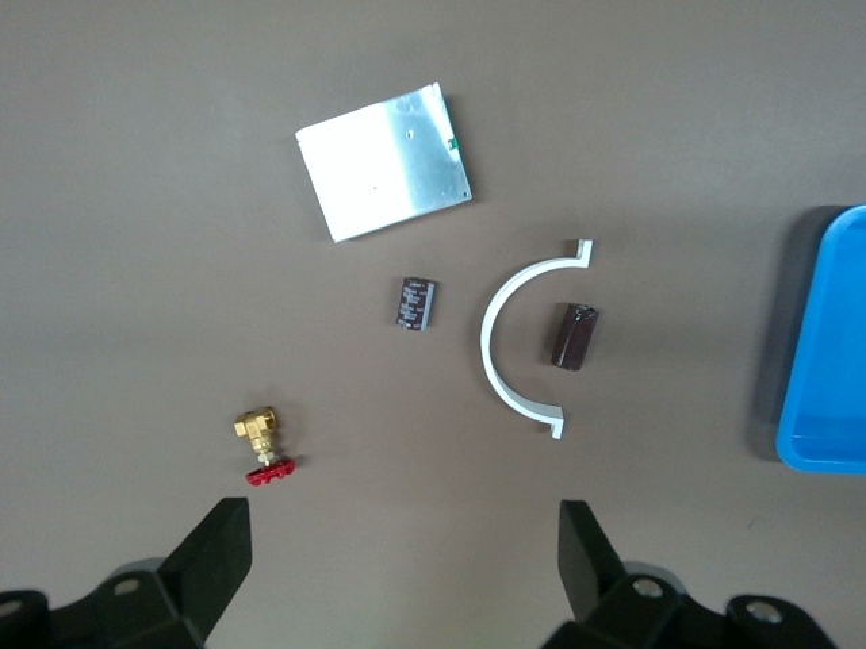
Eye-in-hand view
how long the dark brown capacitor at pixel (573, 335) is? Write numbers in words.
Six centimetres
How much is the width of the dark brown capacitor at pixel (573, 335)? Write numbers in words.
Three centimetres
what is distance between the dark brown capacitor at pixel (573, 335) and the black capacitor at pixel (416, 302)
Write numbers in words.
Fifteen centimetres
